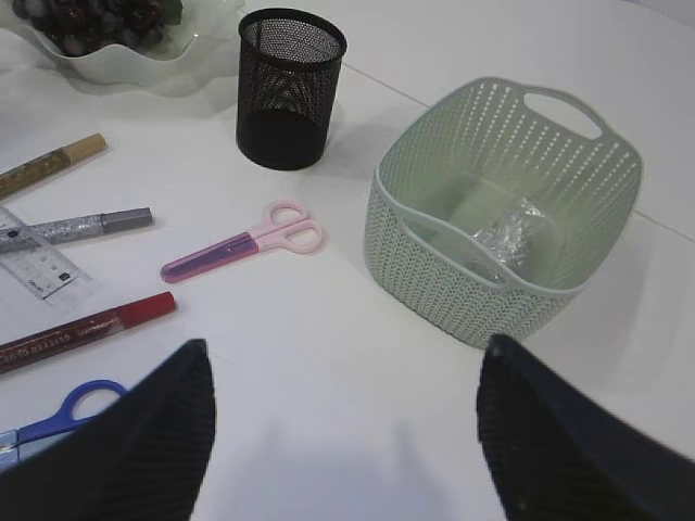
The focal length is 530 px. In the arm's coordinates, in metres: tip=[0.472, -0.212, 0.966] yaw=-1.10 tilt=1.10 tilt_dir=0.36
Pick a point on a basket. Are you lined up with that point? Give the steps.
Basket: at (504, 218)
Going straight down, the gripper lands: below the picture
Offset right in the picture ~ 0.168 m
Offset up in the picture ~ 0.206 m
Picture right, in the arm's axes = (cos(yaw), sin(yaw)) = (cos(-1.10), sin(-1.10)) = (0.454, -0.891)
Picture up, in the arm's axes = (-sin(yaw), cos(yaw)) = (0.891, 0.454)
Move = offset right * picture right + offset up * picture up = 0.168 * (0.454, -0.891) + 0.206 * (0.891, 0.454) = (0.260, -0.056) m
Target = tip + move = (0.472, -0.212) + (0.260, -0.056) = (0.732, -0.268) m
Distance to move = sqrt(0.260**2 + (-0.056)**2) = 0.266 m
Lined up (within 0.02 m)? 0.266 >= 0.02, so no
